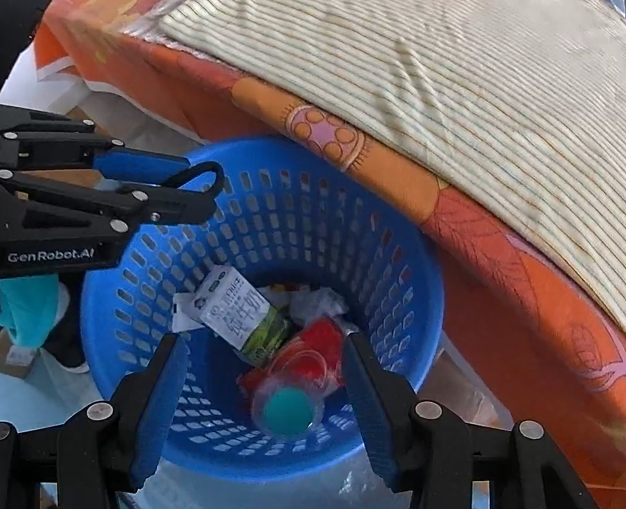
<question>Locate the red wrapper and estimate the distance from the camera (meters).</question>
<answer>[313, 350], 0.381 metres</answer>
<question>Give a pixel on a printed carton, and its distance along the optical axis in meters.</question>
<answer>[236, 309], 0.355 metres</answer>
